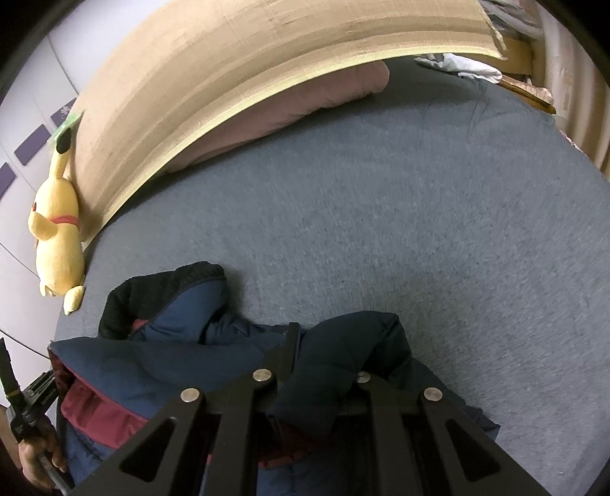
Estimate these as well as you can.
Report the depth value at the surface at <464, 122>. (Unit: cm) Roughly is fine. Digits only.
23
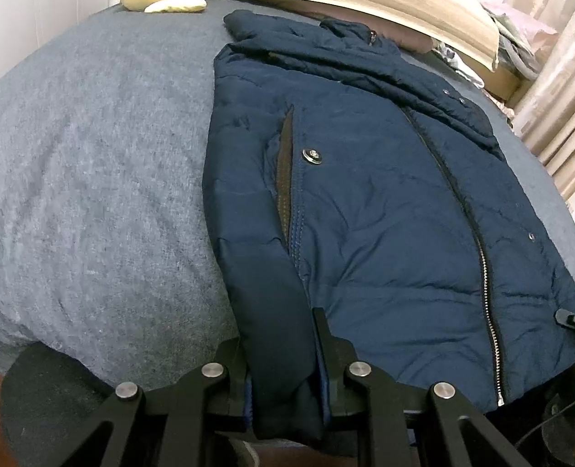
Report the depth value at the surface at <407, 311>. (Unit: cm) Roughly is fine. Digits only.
15
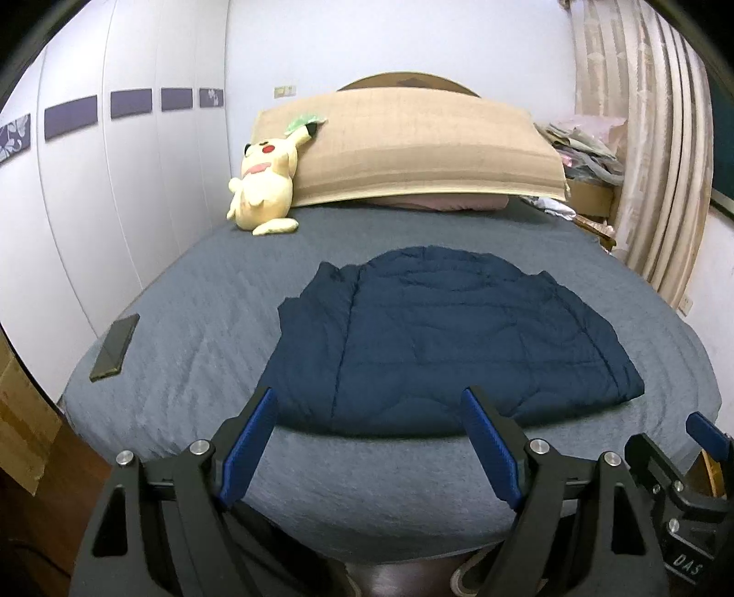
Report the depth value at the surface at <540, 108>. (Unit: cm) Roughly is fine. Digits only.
120
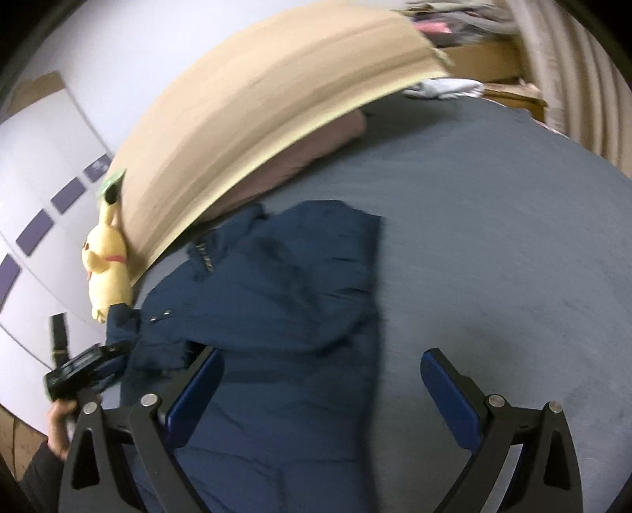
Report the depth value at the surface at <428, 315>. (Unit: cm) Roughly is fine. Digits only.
19
